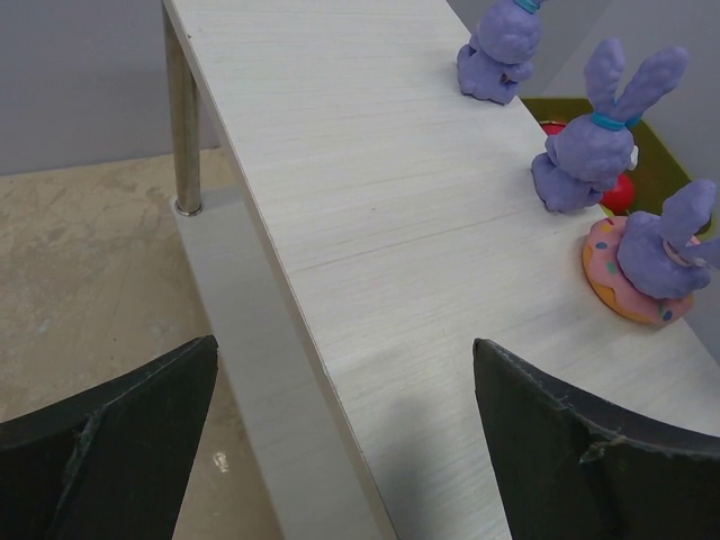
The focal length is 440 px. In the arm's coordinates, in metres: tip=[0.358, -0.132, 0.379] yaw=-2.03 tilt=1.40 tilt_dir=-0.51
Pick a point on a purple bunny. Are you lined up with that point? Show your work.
Purple bunny: at (493, 64)
Going straight down, the gripper lands at: (329, 366)
Error right in the picture ≈ 0.086 m
Error up in the picture ≈ 0.185 m
Picture right, in the arm's axes = (cos(yaw), sin(yaw)) = (cos(-2.03), sin(-2.03)) = (-0.443, -0.896)
Picture up, in the arm's axes = (-sin(yaw), cos(yaw)) = (0.896, -0.443)
Move = error right × picture right + error up × picture up = 0.086 × (-0.443, -0.896) + 0.185 × (0.896, -0.443) = (0.128, -0.159) m
Target = tip + move = (0.358, -0.132) + (0.128, -0.159) = (0.486, -0.291) m
Length of the move = √(0.128² + (-0.159)²) = 0.204 m
Lined up (within 0.02 m)? 0.204 ≥ 0.02, so no
